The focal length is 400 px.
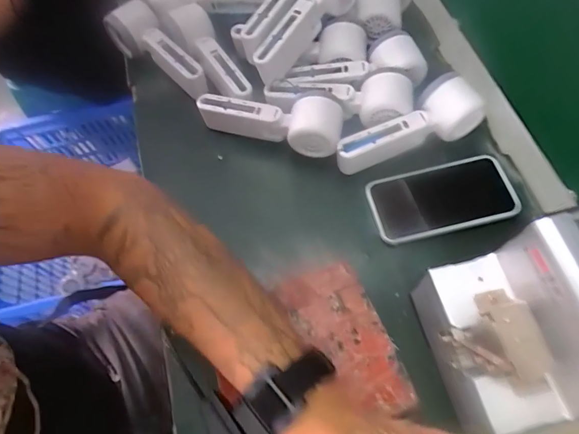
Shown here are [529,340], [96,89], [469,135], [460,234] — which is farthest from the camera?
[96,89]

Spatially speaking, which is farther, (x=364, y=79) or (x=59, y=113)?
(x=59, y=113)

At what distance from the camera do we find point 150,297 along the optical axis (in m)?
0.288

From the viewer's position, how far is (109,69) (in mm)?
798

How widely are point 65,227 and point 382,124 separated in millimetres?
319

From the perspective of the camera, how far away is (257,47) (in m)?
0.437

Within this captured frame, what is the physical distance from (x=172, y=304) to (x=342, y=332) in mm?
146

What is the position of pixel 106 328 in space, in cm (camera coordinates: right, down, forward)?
(-24.2, 14.8, 52.6)

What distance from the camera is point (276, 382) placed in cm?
24.4

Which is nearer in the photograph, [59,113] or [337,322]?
[337,322]

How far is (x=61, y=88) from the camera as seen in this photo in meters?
0.871

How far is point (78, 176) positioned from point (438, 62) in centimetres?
46.6

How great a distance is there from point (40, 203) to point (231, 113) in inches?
9.41

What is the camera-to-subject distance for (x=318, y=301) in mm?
355

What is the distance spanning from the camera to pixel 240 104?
1.493 ft

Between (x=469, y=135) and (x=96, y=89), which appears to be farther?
(x=96, y=89)

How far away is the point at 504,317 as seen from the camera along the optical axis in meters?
0.281

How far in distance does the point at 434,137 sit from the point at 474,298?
7.94 inches

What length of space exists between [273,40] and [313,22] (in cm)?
6.2

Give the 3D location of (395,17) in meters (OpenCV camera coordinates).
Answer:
(0.143, -0.269, 0.536)

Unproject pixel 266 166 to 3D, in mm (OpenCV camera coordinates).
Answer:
(-27, -60, 471)

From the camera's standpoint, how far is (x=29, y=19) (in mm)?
680

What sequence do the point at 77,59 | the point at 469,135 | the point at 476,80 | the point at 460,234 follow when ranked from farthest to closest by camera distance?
1. the point at 77,59
2. the point at 476,80
3. the point at 469,135
4. the point at 460,234
